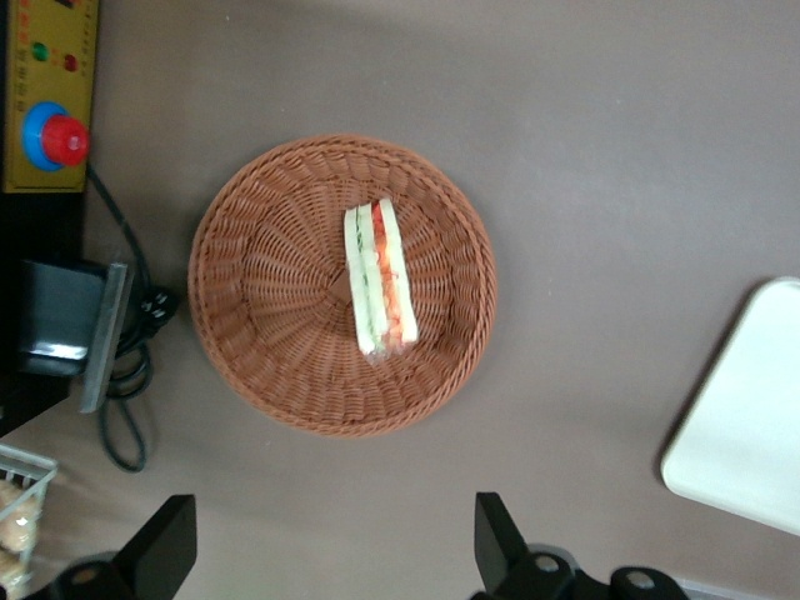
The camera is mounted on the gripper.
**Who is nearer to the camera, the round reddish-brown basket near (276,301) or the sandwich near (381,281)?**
The sandwich.

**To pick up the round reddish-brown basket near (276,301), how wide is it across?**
11.5 inches.

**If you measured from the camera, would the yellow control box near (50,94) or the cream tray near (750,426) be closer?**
The yellow control box.

